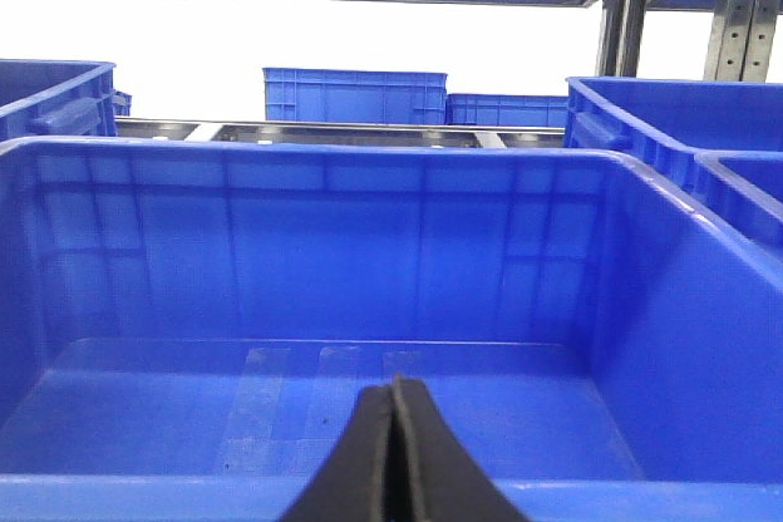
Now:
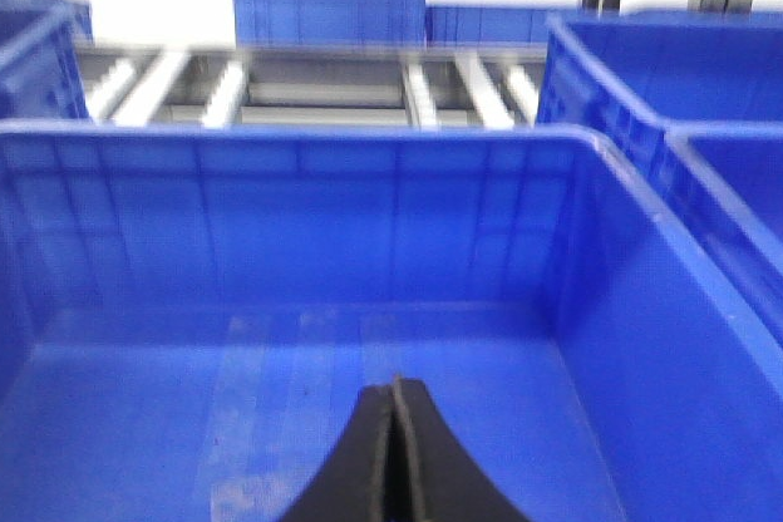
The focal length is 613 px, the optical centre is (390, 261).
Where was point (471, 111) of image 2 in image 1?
hidden
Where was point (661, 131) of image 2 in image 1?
[691, 154]
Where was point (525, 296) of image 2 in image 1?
[556, 332]
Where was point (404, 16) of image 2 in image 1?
[426, 100]
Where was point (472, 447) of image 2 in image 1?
[506, 476]
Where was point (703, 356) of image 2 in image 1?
[761, 346]
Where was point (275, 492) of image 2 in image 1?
hidden
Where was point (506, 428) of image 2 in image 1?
[542, 459]
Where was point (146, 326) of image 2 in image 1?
[161, 354]
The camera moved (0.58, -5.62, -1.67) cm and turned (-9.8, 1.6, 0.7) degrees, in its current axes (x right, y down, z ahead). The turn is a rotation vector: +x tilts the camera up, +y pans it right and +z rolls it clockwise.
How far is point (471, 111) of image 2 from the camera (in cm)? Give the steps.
Match in image 1: hidden, so can't triangulate
Depth ≈ 85.1 cm
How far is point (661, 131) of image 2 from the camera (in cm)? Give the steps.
Match in image 1: (691, 154)
Lens distortion: small
With the camera's turn undone = (691, 154) rotated by (9.8, -1.6, -0.7) degrees = (681, 40)
Parallax in y = 40 - 131 = -91 px
Pixels from centre = 40 - 261 = -221 px
Depth = (focal length * move down - pixels from centre * move ahead) / parallax = (613 * (-5.62) - (-221) * (-1.67)) / (-91) = (-3445.06 - 369.07) / (-91) = -3814.13 / (-91) = 41.9 cm
